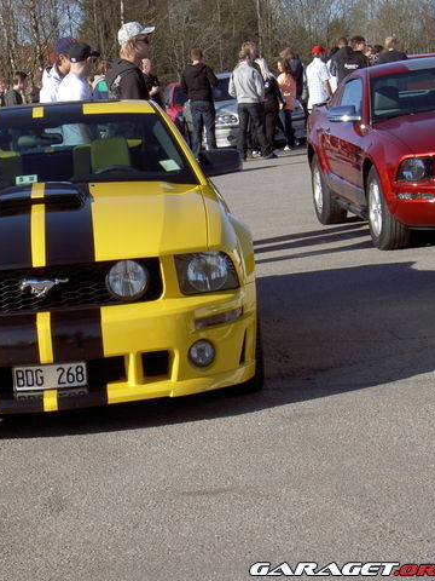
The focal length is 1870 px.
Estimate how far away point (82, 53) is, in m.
14.63
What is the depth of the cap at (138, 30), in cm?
1350.0
